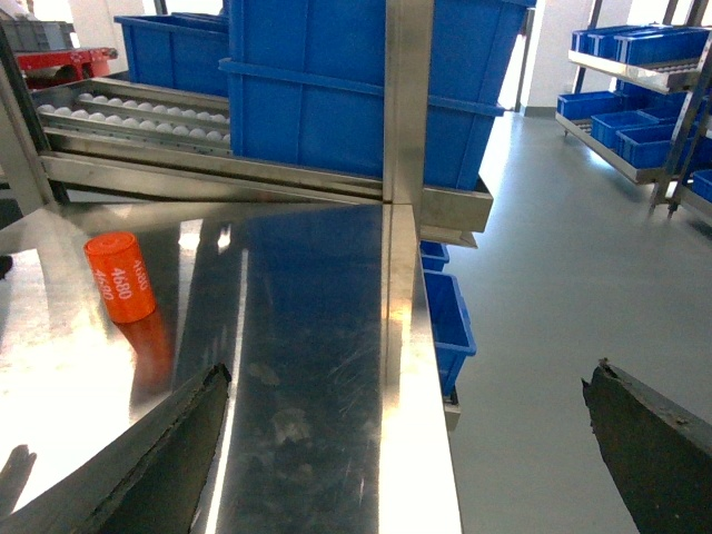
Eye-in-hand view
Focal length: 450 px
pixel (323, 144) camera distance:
0.790 m
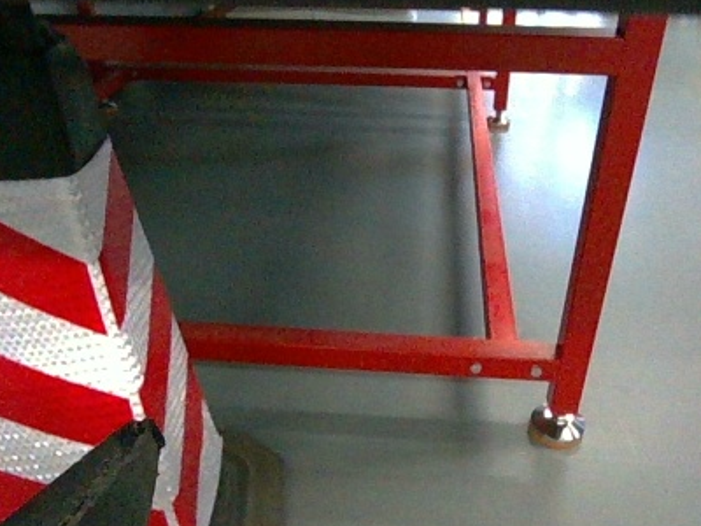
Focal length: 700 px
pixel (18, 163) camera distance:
0.543 m
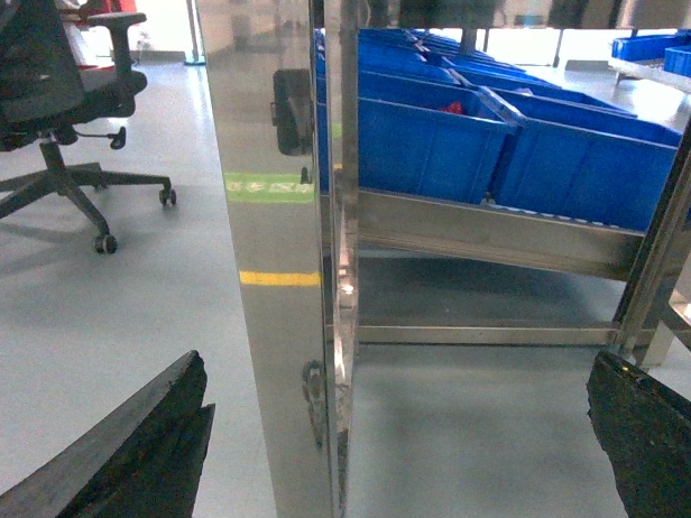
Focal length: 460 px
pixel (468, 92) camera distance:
1.069 m
